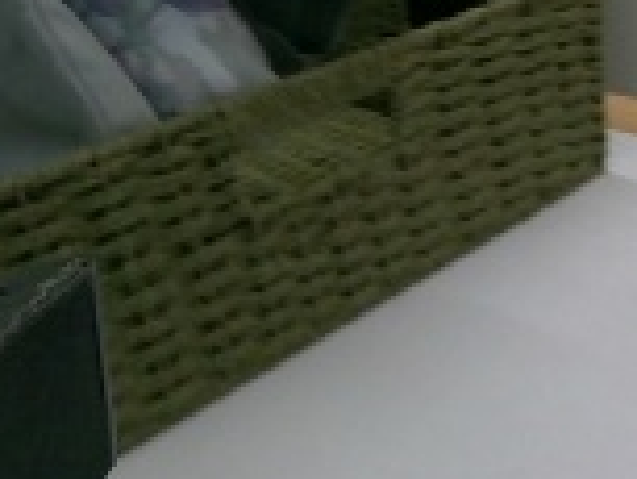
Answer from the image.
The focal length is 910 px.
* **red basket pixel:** No red basket in this image
